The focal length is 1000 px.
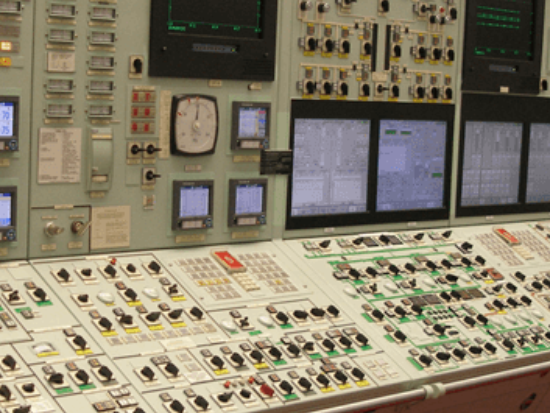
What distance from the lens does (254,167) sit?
3.93 meters

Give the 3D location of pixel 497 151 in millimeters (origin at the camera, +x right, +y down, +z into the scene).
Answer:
(1067, -262, 4900)

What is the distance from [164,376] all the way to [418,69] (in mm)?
2115

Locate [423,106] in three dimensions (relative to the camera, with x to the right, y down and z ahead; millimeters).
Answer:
(654, -442, 4507)

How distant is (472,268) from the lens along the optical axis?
435 centimetres

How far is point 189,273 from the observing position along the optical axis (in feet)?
11.6

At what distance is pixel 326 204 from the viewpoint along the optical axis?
13.8ft

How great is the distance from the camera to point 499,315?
4061mm

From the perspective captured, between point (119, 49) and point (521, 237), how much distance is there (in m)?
2.32

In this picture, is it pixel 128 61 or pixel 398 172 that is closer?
pixel 128 61

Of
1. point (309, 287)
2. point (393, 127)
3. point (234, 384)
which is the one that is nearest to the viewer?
point (234, 384)

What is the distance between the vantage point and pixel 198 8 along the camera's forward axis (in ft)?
12.0

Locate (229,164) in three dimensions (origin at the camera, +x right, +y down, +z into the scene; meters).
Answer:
(-0.18, -0.16, 3.85)

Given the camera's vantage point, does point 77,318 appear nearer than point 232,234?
Yes

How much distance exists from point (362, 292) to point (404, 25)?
48.6 inches

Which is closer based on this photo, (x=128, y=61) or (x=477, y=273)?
(x=128, y=61)

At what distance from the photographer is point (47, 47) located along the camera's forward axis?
3267mm

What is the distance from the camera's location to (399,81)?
4.39 meters

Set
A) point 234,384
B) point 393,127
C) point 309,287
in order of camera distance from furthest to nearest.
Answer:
point 393,127 → point 309,287 → point 234,384

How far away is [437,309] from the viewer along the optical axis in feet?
12.9

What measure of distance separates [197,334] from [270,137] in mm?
1045

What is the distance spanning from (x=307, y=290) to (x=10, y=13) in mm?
1455

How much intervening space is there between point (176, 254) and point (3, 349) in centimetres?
97
